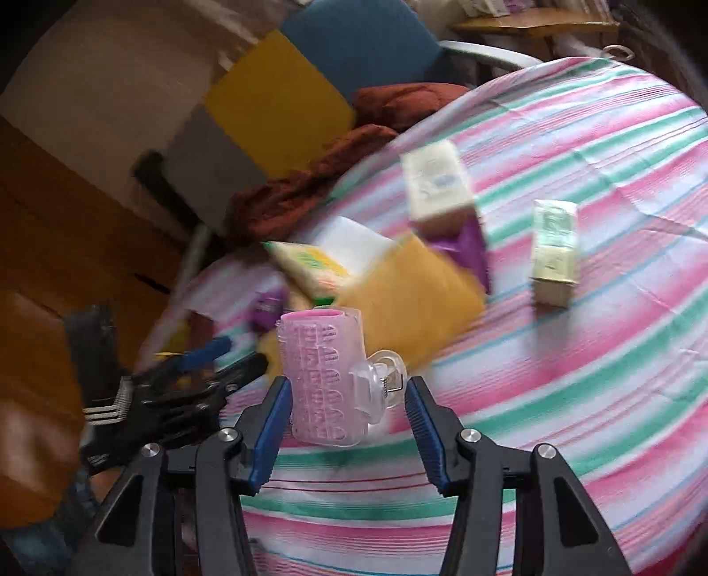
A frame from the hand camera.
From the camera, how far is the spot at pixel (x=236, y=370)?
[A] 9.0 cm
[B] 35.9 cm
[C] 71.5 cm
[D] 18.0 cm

D

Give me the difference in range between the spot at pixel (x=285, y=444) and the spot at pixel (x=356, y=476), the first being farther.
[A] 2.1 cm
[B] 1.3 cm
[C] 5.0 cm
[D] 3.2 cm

C

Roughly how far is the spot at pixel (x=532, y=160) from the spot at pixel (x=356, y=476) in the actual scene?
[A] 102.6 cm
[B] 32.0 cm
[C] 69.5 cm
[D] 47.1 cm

B

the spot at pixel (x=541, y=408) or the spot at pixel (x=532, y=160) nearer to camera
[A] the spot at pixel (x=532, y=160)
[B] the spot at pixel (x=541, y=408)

B

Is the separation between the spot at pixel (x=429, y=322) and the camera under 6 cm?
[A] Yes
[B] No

B

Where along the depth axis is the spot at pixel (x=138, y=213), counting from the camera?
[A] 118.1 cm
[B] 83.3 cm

A

